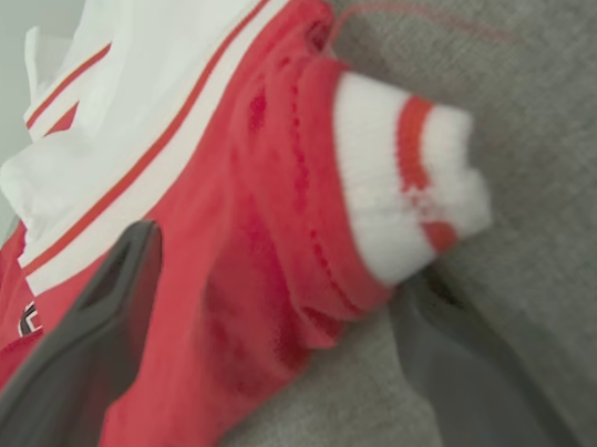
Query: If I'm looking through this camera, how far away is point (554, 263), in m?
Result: 0.084
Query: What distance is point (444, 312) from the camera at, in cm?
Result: 8.4
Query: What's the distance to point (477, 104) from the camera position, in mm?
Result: 94
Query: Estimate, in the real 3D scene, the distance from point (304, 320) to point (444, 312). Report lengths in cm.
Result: 2.8
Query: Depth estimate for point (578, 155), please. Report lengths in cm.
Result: 8.2
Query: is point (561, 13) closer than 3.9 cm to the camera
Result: No.
